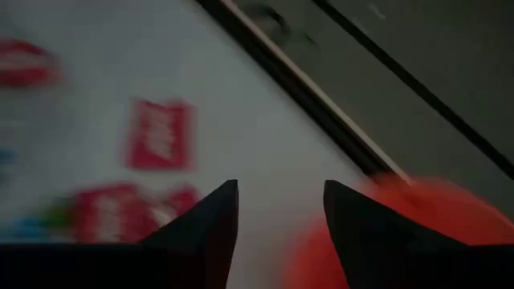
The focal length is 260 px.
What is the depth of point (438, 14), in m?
1.608
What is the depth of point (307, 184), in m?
0.308
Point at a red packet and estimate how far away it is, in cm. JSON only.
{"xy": [159, 145], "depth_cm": 30.9}
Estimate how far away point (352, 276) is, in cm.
8.2
